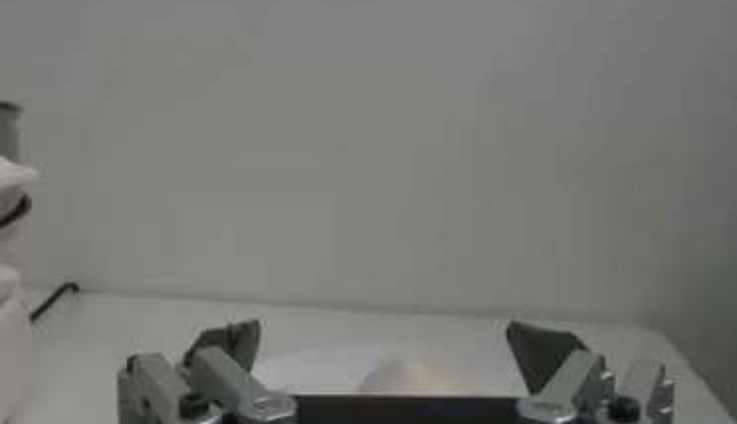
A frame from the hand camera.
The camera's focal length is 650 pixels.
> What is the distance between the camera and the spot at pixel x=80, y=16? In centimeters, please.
60.5 cm
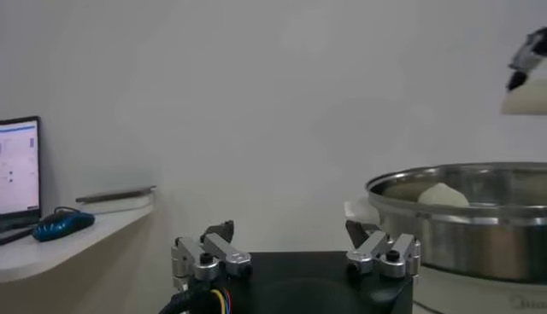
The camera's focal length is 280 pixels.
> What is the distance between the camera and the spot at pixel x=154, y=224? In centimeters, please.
66.3 cm
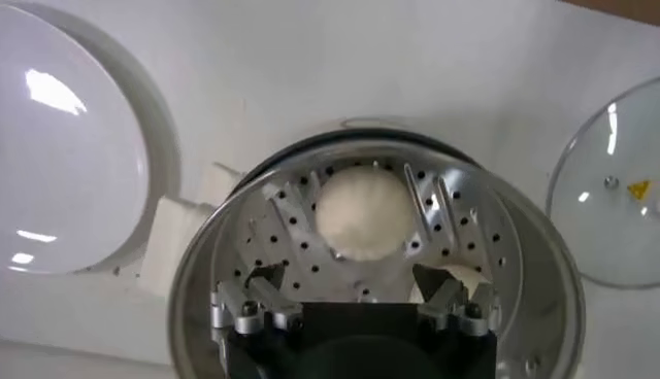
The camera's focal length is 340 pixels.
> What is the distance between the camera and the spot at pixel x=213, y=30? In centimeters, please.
37.4 cm
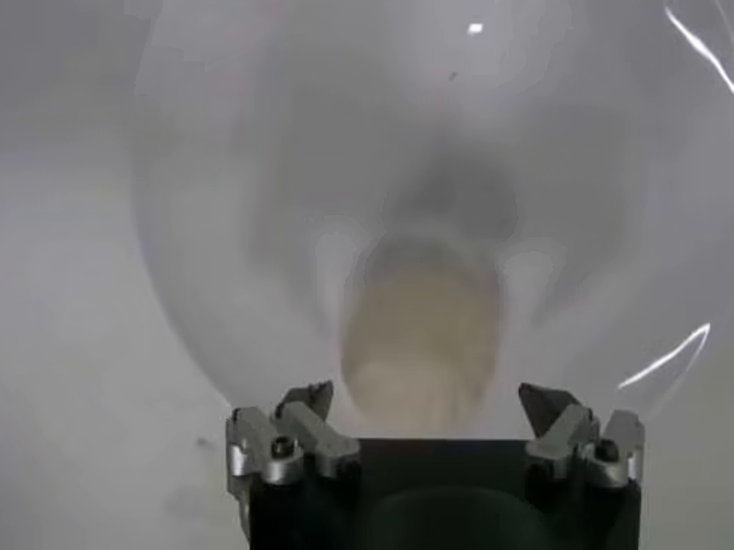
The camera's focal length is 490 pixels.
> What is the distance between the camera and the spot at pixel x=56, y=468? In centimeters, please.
27.0 cm
